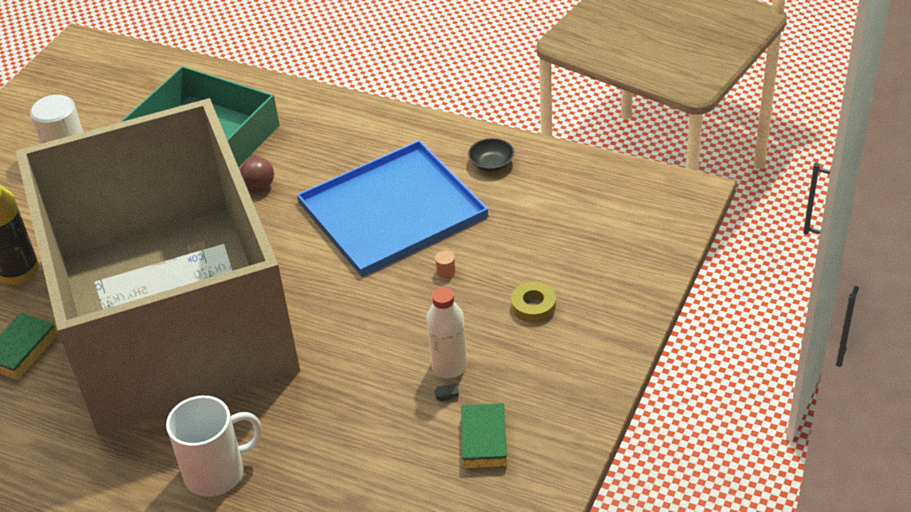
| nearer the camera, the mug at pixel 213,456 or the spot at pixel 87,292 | the mug at pixel 213,456 |
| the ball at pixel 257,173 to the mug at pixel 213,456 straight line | 0.61 m |
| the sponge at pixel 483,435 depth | 1.92 m |
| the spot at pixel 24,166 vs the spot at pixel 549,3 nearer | the spot at pixel 24,166 |
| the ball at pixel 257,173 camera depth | 2.31 m |
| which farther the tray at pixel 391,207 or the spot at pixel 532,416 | the tray at pixel 391,207 |
